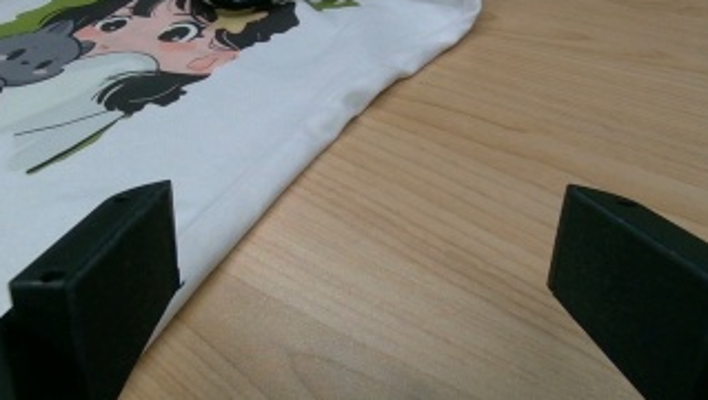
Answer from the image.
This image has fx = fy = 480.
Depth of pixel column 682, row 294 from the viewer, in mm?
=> ~72 mm
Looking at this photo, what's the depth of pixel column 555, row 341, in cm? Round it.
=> ~14 cm
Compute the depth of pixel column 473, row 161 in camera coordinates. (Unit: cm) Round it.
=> ~19 cm
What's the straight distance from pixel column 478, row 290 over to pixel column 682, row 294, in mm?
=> ~77 mm
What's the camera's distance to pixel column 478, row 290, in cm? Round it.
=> ~15 cm
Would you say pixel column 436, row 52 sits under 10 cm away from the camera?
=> no
